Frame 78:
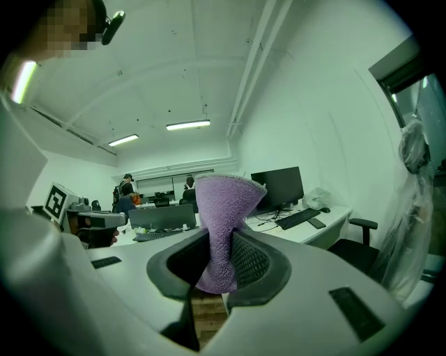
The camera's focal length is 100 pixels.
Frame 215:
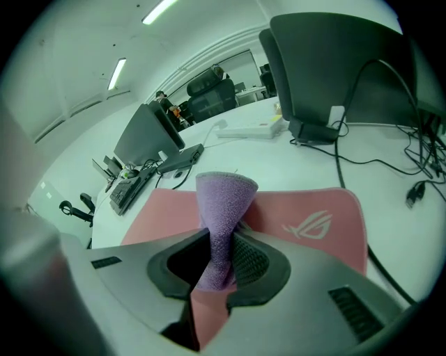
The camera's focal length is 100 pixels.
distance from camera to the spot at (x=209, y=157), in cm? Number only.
31.3
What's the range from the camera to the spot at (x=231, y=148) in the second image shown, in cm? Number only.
29.6
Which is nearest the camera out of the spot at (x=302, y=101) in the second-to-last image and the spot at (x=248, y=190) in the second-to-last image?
spot at (x=248, y=190) in the second-to-last image
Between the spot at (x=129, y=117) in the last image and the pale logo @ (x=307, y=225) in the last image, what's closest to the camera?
pale logo @ (x=307, y=225) in the last image
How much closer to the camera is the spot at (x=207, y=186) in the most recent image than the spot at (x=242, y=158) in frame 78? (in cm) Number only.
360.6
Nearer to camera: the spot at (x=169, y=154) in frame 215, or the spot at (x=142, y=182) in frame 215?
spot at (x=142, y=182) in frame 215
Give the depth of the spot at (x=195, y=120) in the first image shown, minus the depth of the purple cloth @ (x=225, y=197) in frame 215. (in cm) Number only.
306.6
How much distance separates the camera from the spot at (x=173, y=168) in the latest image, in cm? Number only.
35.2
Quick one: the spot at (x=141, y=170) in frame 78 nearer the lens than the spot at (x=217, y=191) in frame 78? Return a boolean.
false
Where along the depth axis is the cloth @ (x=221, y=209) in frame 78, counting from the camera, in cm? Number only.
9.2
